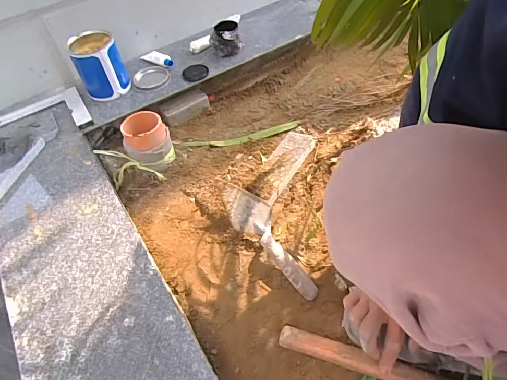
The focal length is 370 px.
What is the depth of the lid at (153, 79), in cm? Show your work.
Edges: (132, 84), (169, 72)
Physical size ≈ 9.4 cm
Apparent size = √((169 - 132)² + (84 - 72)²) = 39 px
Depth = focal length × physical size / apparent size = 370 × 9.4 / 39 = 89.2 cm
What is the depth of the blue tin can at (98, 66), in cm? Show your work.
Edges: (85, 31), (113, 99)
Physical size ≈ 17.0 cm
Apparent size = √((113 - 85)² + (99 - 31)²) = 74 px
Depth = focal length × physical size / apparent size = 370 × 17.0 / 74 = 85.0 cm
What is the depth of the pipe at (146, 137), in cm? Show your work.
Edges: (146, 110), (146, 163)
Physical size ≈ 11.4 cm
Apparent size = 163 - 110 = 53 px
Depth = focal length × physical size / apparent size = 370 × 11.4 / 53 = 79.6 cm
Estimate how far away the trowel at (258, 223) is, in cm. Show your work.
Edges: (222, 192), (317, 288)
Physical size ≈ 24.2 cm
Apparent size = √((317 - 222)² + (288 - 192)²) = 135 px
Depth = focal length × physical size / apparent size = 370 × 24.2 / 135 = 66.3 cm
